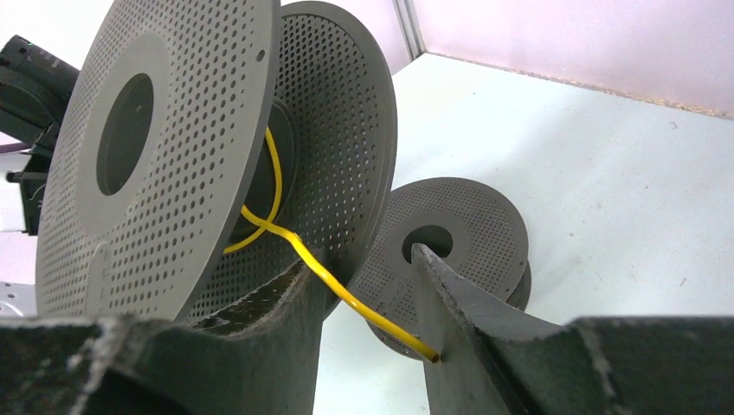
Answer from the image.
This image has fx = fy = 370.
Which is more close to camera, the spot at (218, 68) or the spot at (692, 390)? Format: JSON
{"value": "spot at (692, 390)"}
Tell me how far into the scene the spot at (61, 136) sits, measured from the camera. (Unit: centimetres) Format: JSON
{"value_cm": 21.3}
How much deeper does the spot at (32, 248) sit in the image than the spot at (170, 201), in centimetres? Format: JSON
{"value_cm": 51.7}
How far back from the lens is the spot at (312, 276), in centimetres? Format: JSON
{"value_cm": 11.1}
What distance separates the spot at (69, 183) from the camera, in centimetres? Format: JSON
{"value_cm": 18.7}
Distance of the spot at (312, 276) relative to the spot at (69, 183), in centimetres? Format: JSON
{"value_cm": 15.9}
